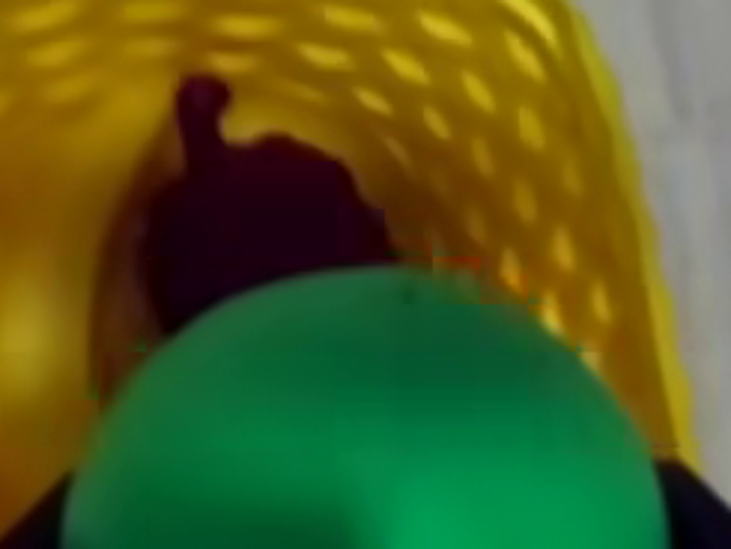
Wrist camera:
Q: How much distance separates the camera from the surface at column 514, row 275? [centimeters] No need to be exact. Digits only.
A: 30
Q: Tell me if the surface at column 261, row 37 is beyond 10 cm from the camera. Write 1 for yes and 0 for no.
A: 1
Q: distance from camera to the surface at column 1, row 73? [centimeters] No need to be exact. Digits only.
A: 27
